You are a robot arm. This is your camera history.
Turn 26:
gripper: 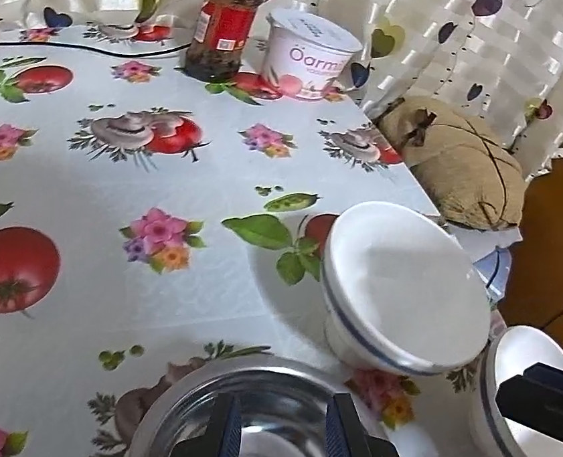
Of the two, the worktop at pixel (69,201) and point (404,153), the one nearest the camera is the worktop at pixel (69,201).
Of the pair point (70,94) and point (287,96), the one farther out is point (287,96).
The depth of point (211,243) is 28.2 cm.
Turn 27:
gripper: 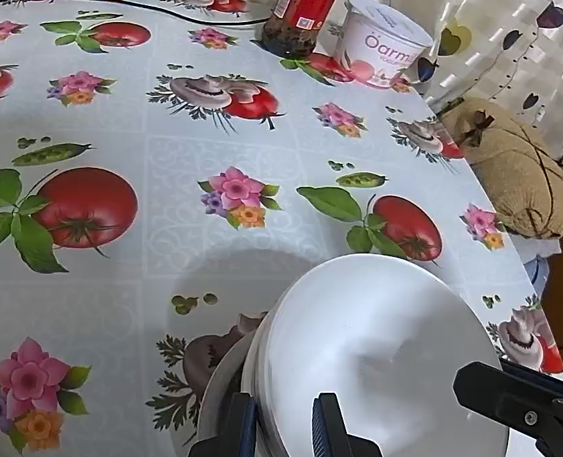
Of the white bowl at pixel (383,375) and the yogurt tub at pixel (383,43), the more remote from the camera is the yogurt tub.
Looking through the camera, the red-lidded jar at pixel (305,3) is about 39.8 cm away.
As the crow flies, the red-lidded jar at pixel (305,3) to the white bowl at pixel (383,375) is 38.6 cm.
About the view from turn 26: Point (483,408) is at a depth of 20.5 cm.
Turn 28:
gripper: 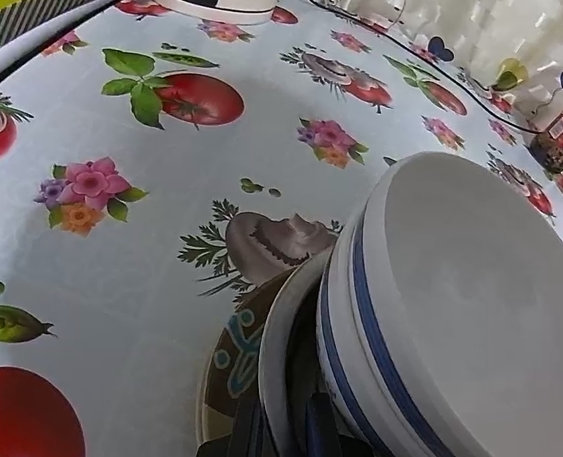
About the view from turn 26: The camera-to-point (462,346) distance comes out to 20.7 cm.
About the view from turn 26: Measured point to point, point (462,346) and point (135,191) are 24.4 cm apart.
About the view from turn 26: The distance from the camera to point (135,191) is 29.3 cm.
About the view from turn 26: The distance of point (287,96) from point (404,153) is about 26.7 cm.
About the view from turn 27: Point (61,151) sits 25.8 cm from the camera.
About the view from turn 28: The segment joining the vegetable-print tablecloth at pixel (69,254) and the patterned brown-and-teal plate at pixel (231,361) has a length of 10.0 cm.
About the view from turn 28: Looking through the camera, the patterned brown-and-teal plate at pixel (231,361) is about 14.3 cm away.
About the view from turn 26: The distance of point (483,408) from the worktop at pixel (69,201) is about 30.3 cm.
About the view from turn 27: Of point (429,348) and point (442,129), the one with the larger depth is point (442,129).
